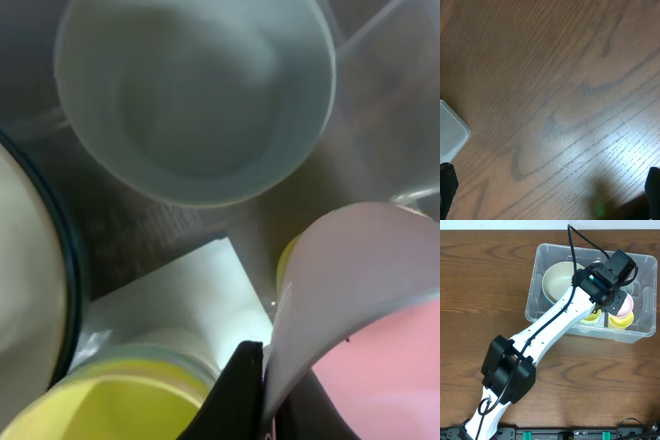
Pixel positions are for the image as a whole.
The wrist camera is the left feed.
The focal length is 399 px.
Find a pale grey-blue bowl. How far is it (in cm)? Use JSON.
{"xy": [196, 91], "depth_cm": 22.5}
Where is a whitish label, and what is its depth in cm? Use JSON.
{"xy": [171, 294], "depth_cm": 23.0}
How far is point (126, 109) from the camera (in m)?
0.210
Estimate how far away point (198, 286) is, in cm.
23.3
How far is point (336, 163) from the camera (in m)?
0.250
